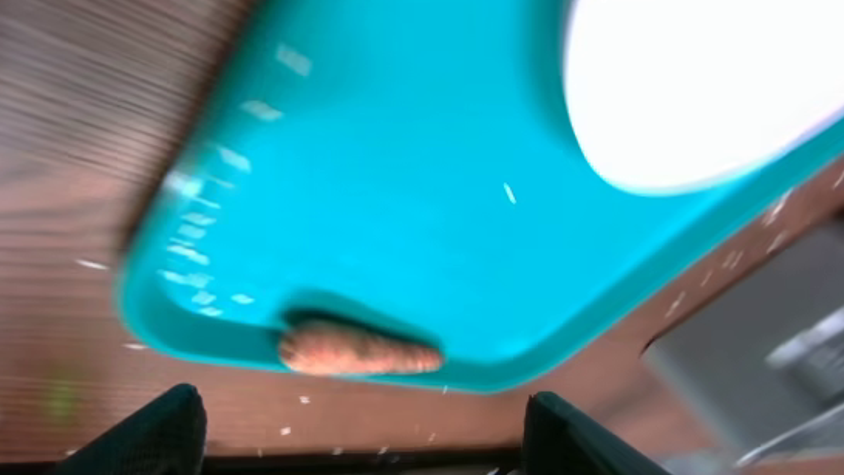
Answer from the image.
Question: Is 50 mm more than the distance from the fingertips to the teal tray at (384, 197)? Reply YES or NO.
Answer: NO

